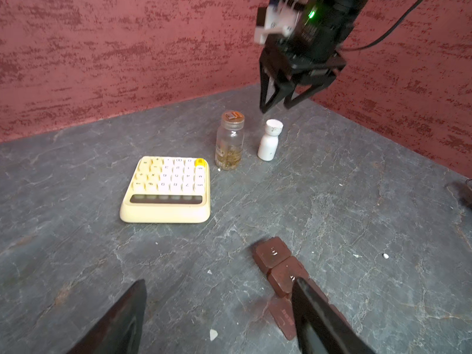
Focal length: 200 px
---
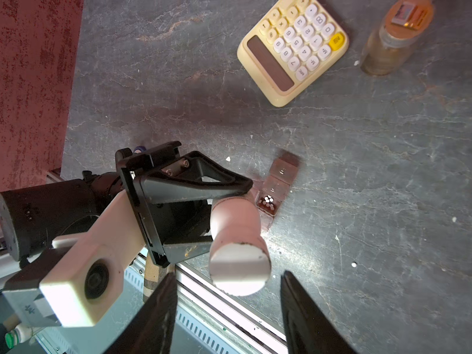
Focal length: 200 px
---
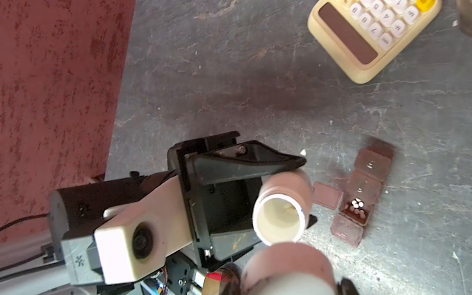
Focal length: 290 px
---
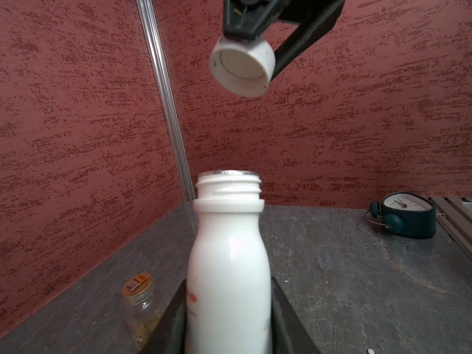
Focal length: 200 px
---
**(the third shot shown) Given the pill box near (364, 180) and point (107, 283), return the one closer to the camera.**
Point (107, 283).

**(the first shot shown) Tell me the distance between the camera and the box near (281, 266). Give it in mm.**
244 mm.

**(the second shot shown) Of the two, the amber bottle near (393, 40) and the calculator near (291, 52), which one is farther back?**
The calculator.

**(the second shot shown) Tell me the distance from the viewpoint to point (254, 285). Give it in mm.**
103 mm.

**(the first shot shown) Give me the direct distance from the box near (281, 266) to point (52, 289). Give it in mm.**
261 mm.

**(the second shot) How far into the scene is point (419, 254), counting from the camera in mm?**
291 mm.

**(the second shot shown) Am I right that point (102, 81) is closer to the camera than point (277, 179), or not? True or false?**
False.

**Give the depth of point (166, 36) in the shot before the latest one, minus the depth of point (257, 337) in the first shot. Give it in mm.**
414 mm.

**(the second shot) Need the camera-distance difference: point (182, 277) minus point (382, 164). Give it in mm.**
144 mm.

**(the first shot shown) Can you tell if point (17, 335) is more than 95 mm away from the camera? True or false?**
True.

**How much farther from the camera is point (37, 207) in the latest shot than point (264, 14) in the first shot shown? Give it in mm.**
85 mm.

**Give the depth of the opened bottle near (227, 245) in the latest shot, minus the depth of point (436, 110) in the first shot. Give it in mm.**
-453 mm.

